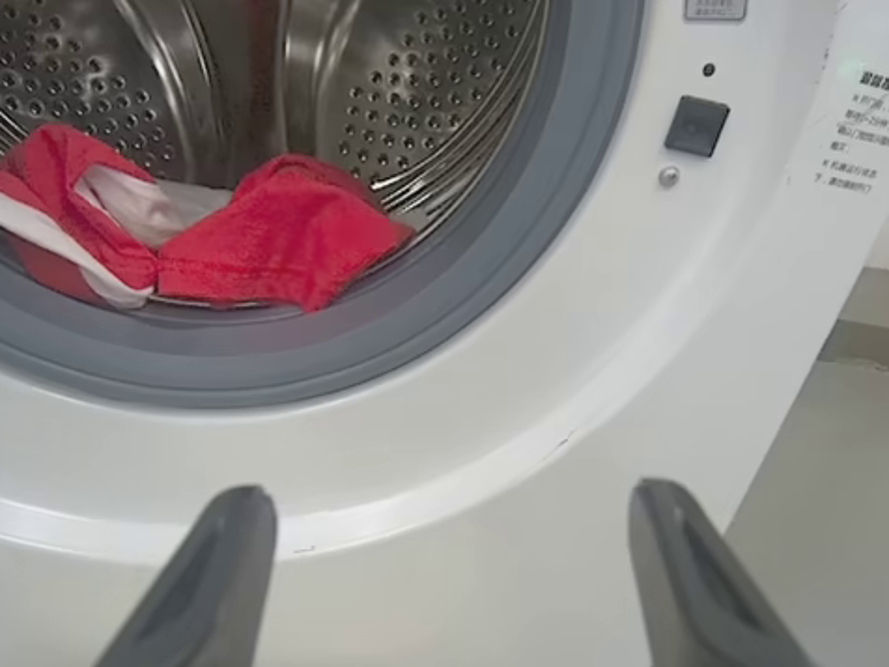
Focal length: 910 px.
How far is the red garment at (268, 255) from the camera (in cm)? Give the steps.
Physical span ≈ 9.1 cm
Edges: (213, 302), (357, 181)
Span in pixels = √((357 - 213)² + (302 - 181)²) = 188 px
Depth = focal length · physical span / span in pixels = 910 · 9.1 / 188 = 44.0 cm
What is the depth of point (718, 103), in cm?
36.5
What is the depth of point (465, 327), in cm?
40.8
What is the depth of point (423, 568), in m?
0.457
